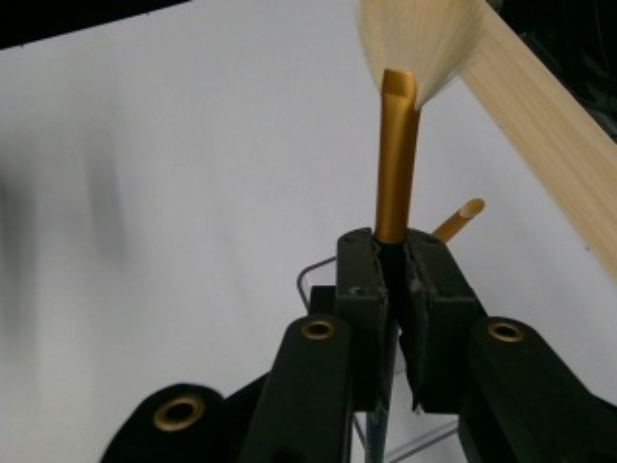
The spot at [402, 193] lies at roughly 4 in from the camera.
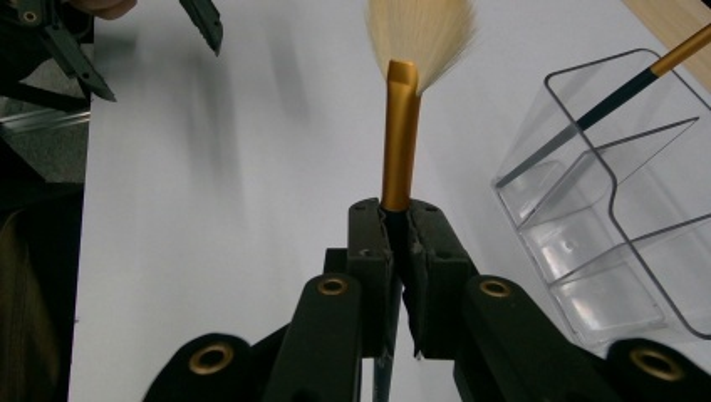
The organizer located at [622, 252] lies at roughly 6 in from the camera.
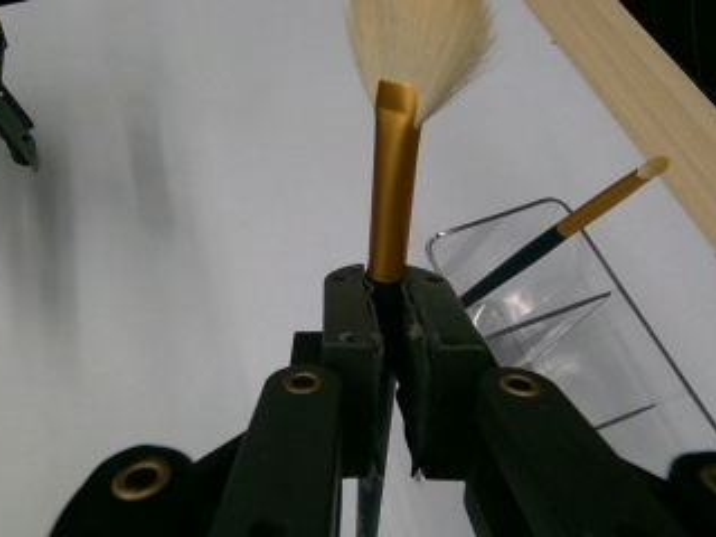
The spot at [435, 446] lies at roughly 3 in from the camera.
